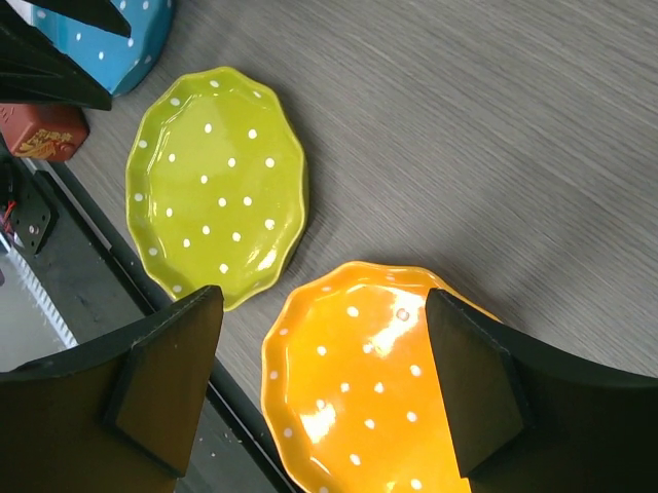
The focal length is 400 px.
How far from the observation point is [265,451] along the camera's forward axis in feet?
1.144

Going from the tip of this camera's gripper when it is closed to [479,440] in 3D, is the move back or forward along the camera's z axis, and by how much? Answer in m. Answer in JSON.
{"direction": "back", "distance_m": 0.053}

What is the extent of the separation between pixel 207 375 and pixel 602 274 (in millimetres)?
216

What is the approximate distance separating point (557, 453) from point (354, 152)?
9.70 inches

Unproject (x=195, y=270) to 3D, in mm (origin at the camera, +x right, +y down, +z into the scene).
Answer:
(-118, 22, 353)

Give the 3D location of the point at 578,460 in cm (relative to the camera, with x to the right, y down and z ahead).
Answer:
(3.9, 3.3, 6.2)

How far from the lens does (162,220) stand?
0.369 m

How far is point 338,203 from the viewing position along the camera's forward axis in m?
0.297

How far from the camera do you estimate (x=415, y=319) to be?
266 millimetres

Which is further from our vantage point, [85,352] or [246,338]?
[246,338]

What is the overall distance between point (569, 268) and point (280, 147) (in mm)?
211

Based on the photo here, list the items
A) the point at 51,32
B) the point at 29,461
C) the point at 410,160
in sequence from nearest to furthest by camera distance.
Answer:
1. the point at 29,461
2. the point at 410,160
3. the point at 51,32

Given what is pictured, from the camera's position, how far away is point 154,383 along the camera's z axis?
0.093 metres

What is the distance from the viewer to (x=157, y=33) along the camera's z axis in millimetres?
353

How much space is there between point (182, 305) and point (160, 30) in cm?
33.3

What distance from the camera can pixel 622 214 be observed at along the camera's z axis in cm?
21.8

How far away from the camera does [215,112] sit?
13.13 inches

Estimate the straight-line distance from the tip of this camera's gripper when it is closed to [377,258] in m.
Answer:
0.141

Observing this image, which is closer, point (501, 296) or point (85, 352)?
point (85, 352)

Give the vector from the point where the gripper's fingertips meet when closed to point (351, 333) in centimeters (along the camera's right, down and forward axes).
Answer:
(1.7, 4.4, 13.8)

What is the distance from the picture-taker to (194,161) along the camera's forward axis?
34.7 cm

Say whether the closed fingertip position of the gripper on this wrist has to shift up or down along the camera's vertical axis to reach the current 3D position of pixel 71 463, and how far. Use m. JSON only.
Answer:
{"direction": "down", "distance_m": 0.019}

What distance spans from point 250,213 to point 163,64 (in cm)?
17.6

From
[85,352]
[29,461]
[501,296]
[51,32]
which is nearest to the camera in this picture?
[29,461]

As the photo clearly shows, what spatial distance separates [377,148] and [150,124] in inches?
8.28

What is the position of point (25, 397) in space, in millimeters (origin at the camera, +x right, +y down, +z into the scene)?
(-41, 21, 54)
